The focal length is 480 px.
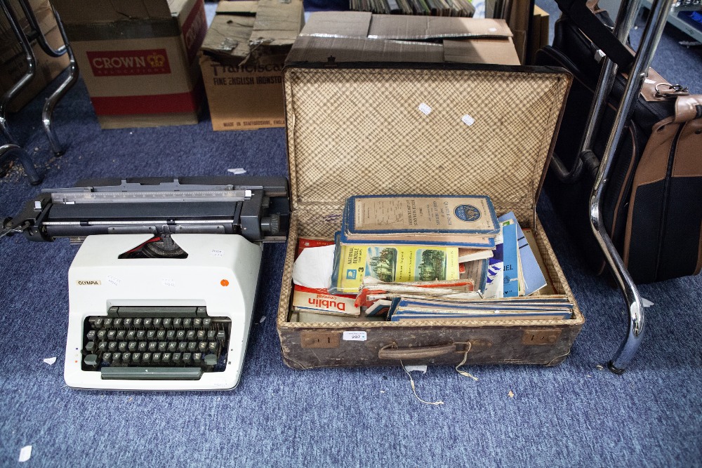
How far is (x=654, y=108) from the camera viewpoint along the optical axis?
120 centimetres

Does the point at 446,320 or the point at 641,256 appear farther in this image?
the point at 641,256

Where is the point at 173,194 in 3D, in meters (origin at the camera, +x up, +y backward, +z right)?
(0.10, -1.26, -0.47)

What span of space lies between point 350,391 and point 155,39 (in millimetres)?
1678

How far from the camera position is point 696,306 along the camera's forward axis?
1441 millimetres

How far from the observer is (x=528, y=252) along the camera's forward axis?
1.33 meters

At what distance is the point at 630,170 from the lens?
1266 millimetres

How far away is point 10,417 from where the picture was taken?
3.88ft

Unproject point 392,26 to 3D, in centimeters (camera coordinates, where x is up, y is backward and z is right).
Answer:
(69, -160, 14)

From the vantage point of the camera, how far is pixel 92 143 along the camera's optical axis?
2.22 m

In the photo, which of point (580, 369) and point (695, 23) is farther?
point (695, 23)

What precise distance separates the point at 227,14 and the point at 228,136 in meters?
0.58

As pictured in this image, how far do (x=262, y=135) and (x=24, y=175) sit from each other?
1.01 meters

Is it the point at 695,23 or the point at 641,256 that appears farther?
the point at 695,23

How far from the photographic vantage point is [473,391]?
123 centimetres

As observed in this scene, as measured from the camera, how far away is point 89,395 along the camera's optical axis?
123cm

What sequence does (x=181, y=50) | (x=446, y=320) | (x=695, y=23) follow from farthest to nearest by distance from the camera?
(x=695, y=23) > (x=181, y=50) > (x=446, y=320)

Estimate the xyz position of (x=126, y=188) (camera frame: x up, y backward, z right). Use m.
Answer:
(0.12, -1.31, -0.61)

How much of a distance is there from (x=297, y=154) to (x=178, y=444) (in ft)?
2.57

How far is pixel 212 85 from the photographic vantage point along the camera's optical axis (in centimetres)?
212

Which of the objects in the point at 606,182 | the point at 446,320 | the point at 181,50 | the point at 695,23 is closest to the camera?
the point at 446,320

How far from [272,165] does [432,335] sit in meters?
1.20

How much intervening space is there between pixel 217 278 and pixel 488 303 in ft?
2.13
